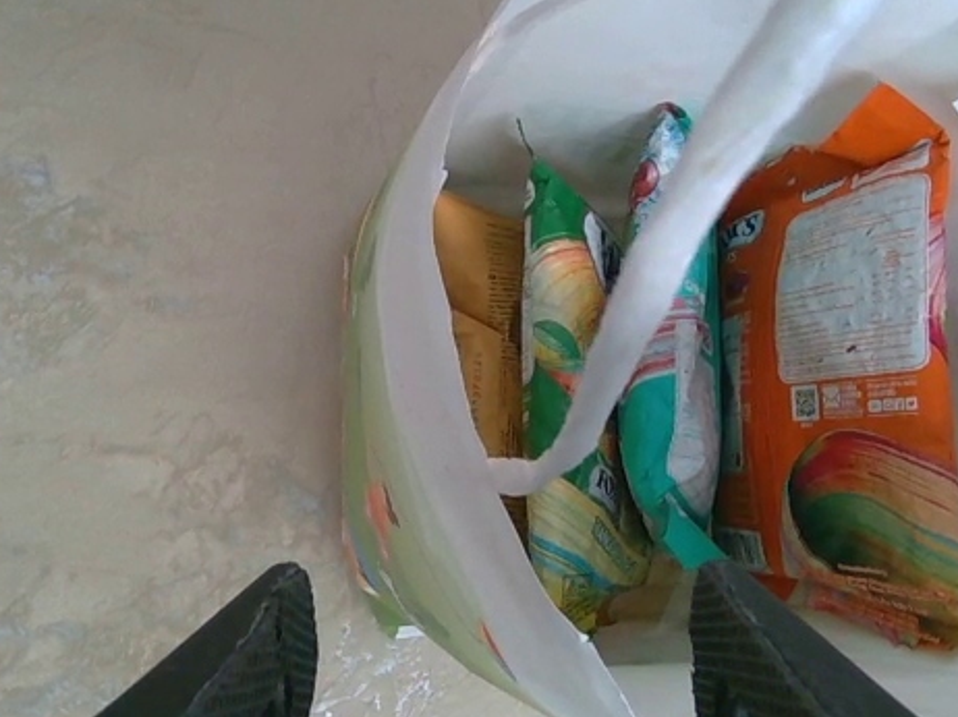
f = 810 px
[request] Measuring horizontal pixel position from the image's left edge, is the small orange packet at (x=838, y=504) farther from that edge than the green packet at (x=589, y=543)?
[reply] yes
[request] After rotating the photo 90 degrees counterclockwise, is the small orange packet at (x=838, y=504) higher or lower than the green packet at (x=589, y=543)?
[reply] higher
